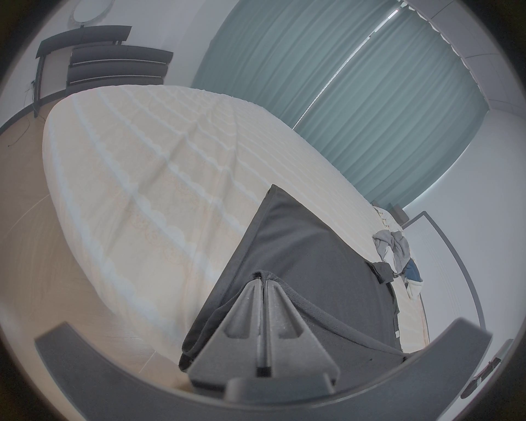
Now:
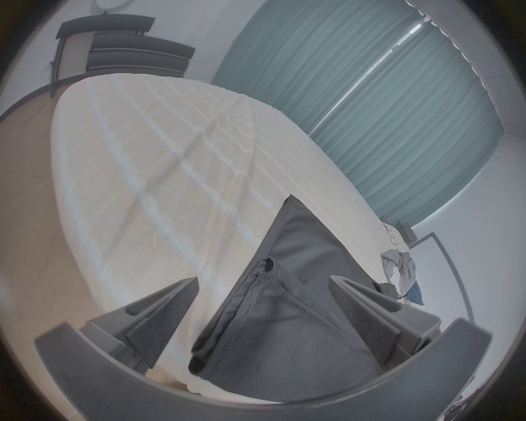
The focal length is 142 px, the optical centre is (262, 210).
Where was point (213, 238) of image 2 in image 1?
[202, 227]
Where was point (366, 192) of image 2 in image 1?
[354, 178]
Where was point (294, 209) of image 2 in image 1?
[277, 197]
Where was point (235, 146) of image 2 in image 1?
[217, 145]
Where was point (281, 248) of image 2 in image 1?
[267, 233]
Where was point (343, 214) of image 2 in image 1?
[330, 200]
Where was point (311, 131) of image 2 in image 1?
[295, 123]
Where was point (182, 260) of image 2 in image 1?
[176, 248]
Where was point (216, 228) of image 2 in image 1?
[204, 218]
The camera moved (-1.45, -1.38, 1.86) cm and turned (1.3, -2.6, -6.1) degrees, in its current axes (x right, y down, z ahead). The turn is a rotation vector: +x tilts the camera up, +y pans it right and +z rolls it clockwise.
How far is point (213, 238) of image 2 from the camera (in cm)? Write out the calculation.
Match in image 1: (202, 227)
Lens distortion: small
Corrected for the turn = (202, 227) rotated by (-1.3, 2.6, 6.1) degrees = (208, 224)
Parallax in y = 224 - 238 = -14 px
Pixels from centre = 224 - 210 = 14 px
Depth = (focal length * move down - pixels from centre * move ahead) / parallax = (142 * (-1.38) - 14 * 1.86) / (-14) = (-195.96 - 26.04) / (-14) = -222 / (-14) = 15.9 cm
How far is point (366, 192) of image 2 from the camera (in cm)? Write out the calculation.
Match in image 1: (354, 178)
Lens distortion: too large to triangulate
Estimated depth: about 141.5 cm
